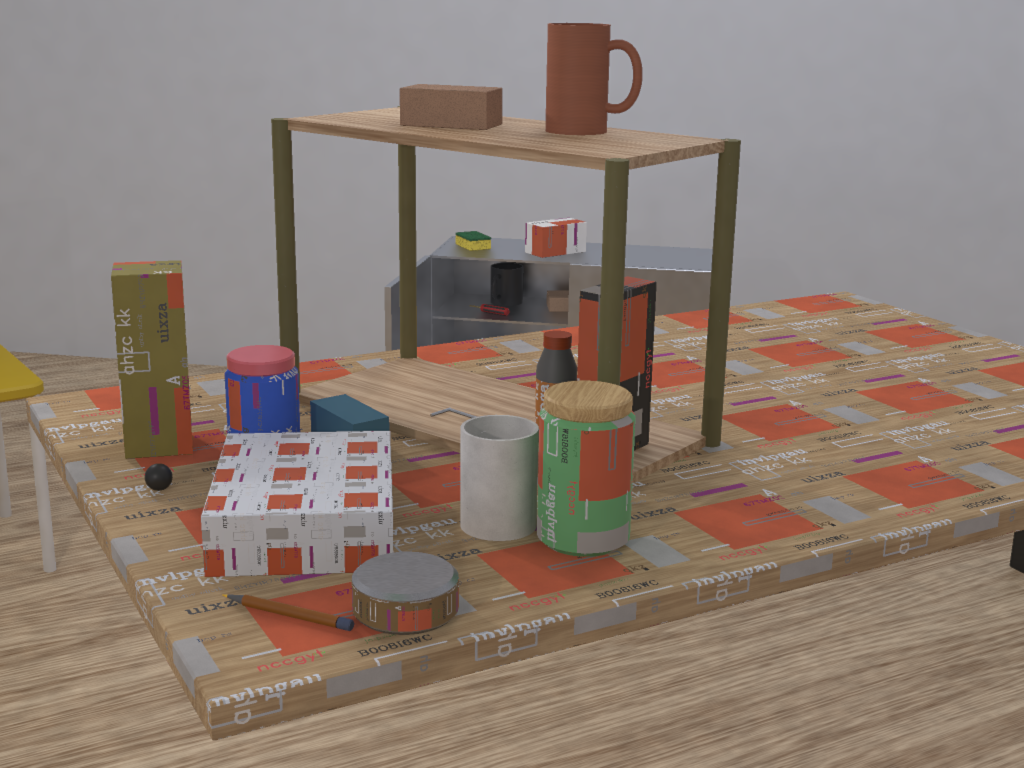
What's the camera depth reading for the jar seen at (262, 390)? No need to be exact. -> around 1334 mm
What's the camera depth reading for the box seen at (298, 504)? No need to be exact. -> around 1121 mm
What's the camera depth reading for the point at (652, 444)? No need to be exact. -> around 1406 mm
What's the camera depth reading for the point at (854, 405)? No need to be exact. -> around 1579 mm
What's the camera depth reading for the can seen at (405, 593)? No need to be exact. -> around 1012 mm
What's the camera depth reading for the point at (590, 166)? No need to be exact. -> around 1213 mm
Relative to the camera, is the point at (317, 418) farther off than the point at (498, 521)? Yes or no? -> yes
